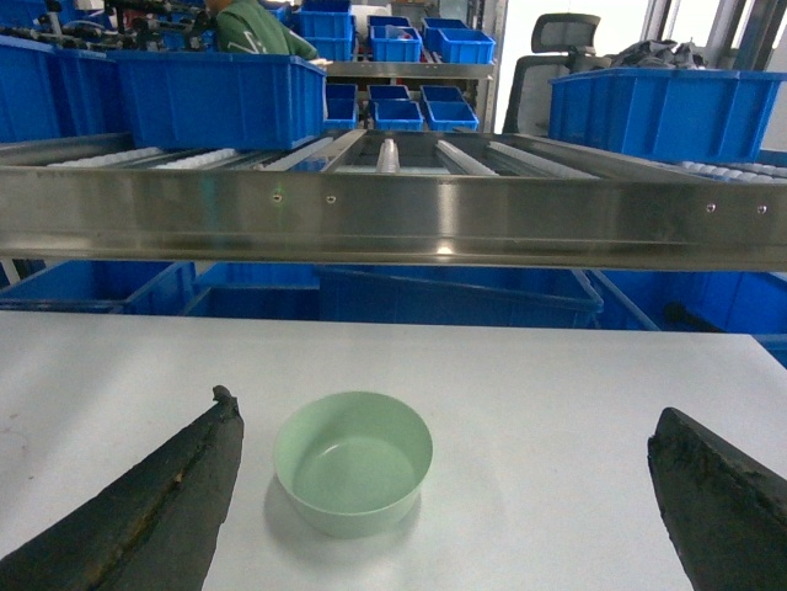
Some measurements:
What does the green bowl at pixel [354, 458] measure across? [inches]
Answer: about 4.7 inches
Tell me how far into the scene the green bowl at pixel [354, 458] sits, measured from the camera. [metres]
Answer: about 0.411 metres
